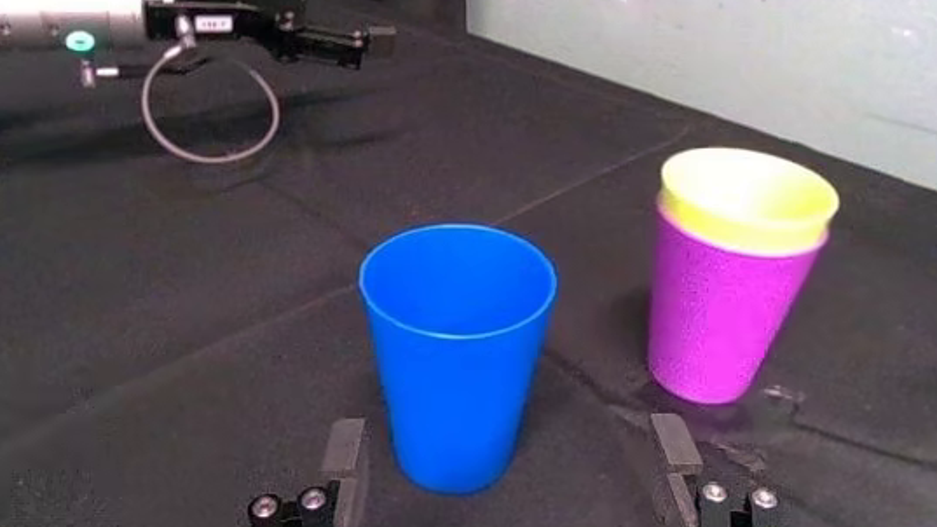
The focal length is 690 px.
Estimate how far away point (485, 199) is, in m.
0.438
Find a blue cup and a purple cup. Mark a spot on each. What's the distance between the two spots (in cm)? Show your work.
Blue cup: pixel (459, 295), depth ≈ 26.3 cm
Purple cup: pixel (723, 301), depth ≈ 25.2 cm
Offset in the image plane ≈ 9.7 cm
Depth offset = 26.3 − 25.2 = 1.1 cm
Straight-line distance = √(offset in the image plane² + depth offset²) = √(9.7² + 1.1²) = 9.8 cm
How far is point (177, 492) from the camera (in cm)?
24.2
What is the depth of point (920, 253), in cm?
39.6
